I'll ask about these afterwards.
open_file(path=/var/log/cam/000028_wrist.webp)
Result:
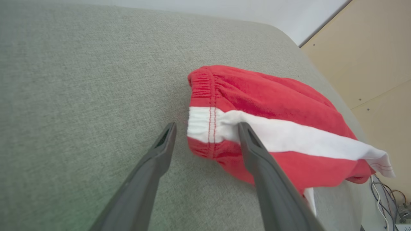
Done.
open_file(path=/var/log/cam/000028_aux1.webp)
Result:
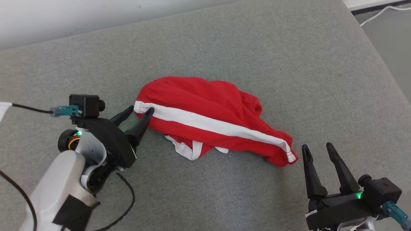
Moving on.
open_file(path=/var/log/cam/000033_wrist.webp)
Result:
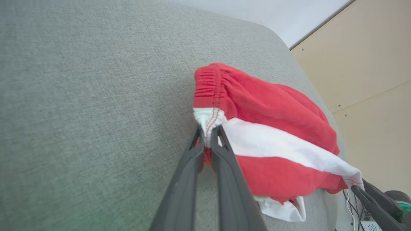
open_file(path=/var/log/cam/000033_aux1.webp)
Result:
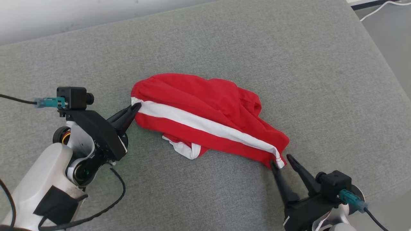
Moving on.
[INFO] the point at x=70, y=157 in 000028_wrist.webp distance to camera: 9.3 cm
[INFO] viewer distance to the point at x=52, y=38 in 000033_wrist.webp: 11.1 cm
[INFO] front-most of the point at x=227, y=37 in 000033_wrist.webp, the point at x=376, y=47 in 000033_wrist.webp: the point at x=227, y=37 in 000033_wrist.webp
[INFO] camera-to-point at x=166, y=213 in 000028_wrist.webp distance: 10.1 cm
